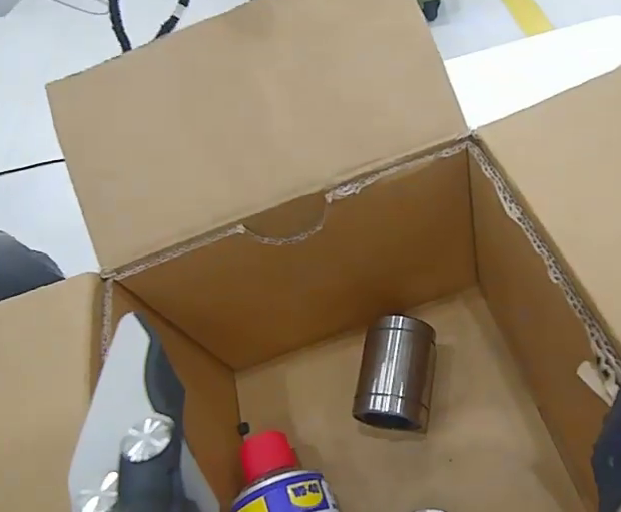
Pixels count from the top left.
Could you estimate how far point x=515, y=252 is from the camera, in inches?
I'd say 9.8 inches.
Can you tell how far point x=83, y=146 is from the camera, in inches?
It's about 12.3 inches away.
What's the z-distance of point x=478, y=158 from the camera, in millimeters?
258 millimeters or so.
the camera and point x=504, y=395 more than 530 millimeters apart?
no
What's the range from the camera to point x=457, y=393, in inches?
Looks like 13.2 inches.
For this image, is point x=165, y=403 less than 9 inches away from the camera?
yes
